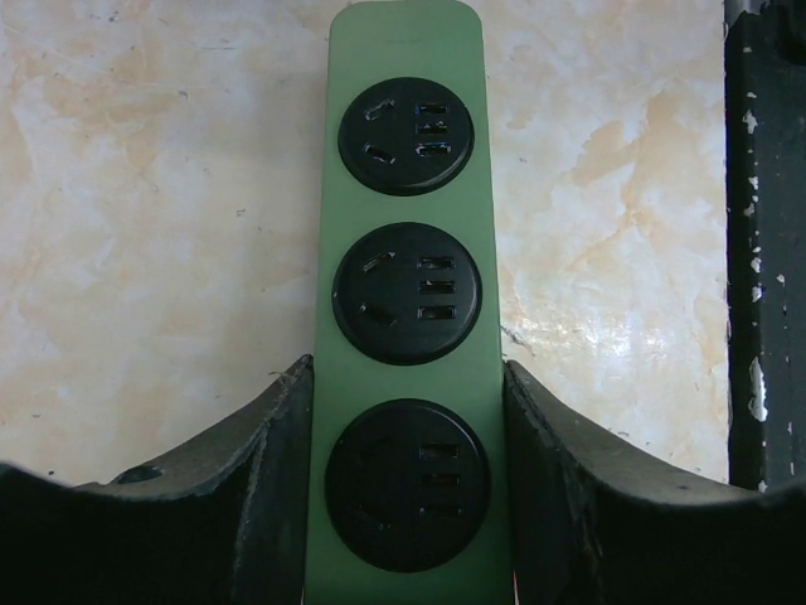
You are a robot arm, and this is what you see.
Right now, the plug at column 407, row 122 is 0.068 metres from the gripper tips.
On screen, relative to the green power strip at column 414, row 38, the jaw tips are lower.
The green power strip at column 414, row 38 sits 0.158 metres from the camera.
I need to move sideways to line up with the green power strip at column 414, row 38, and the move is 0.001 metres to the right.
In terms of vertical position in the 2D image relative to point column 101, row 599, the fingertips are further up.
